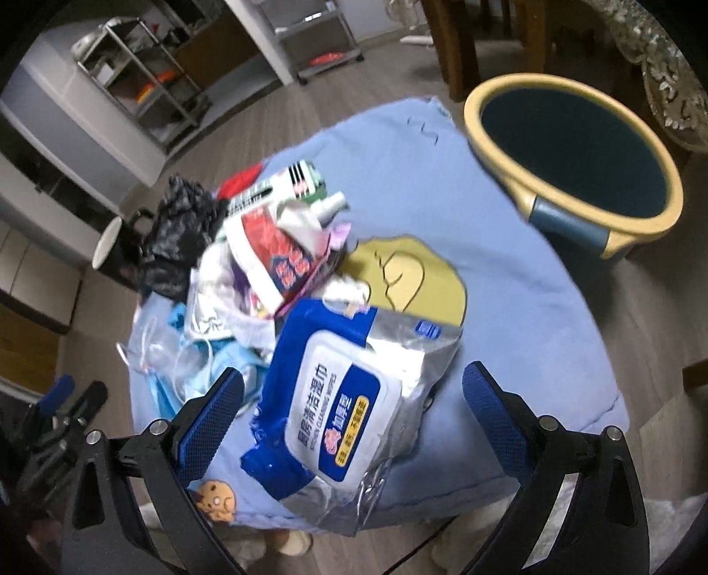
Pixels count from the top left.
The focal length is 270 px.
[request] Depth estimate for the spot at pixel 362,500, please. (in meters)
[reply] Around 0.135 m
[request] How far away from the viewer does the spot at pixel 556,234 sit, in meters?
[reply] Around 0.160 m
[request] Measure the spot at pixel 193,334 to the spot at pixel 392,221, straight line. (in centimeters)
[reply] Around 20.5 cm
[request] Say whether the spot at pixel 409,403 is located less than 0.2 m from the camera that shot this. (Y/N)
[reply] Y
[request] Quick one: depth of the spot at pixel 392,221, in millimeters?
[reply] Around 224 mm
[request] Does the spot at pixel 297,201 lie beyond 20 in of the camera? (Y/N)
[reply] N
